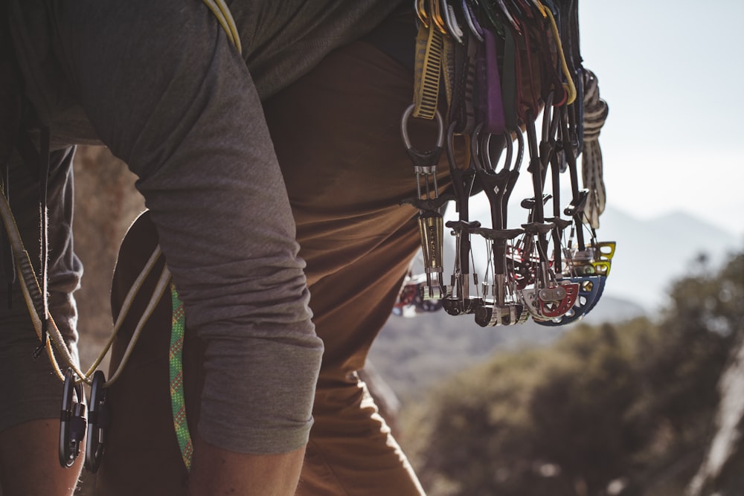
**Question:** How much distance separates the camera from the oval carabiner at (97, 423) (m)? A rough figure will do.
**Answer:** 1.07

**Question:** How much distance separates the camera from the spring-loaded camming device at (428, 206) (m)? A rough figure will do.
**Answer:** 1.05

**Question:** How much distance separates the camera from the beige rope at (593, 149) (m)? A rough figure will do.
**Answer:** 1.29

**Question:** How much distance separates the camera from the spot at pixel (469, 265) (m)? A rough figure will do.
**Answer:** 1.06

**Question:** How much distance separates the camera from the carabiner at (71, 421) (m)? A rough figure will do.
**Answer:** 1.07

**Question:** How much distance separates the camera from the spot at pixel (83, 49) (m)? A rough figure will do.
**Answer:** 0.92

